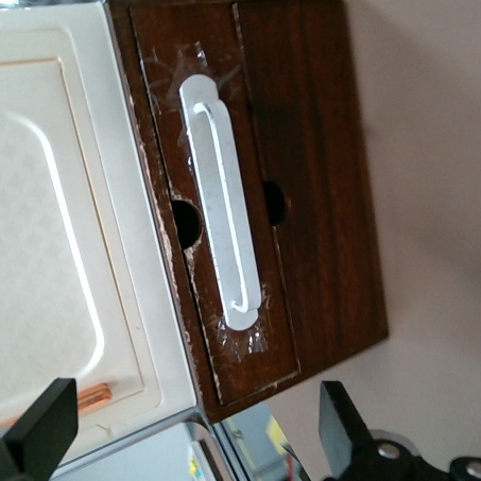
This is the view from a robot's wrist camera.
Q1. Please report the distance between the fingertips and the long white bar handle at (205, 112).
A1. 212mm.

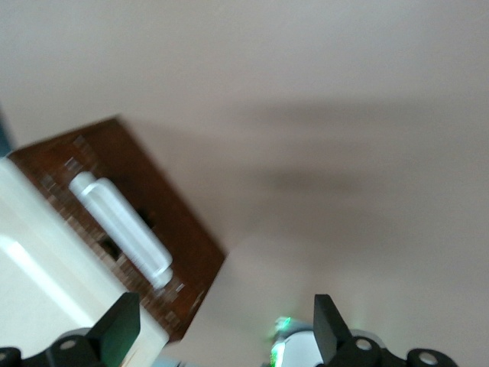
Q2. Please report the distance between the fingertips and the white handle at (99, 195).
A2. 339mm.

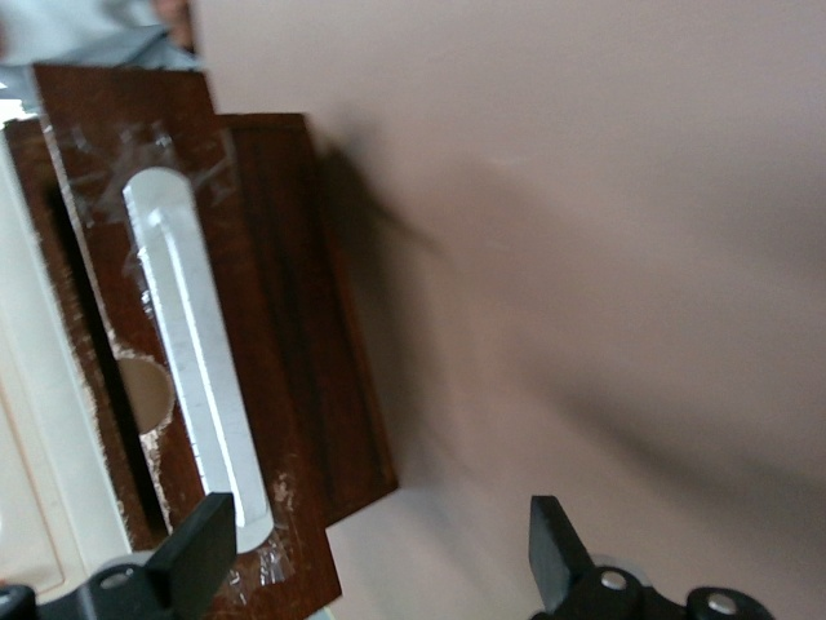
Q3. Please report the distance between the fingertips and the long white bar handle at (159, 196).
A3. 176mm.

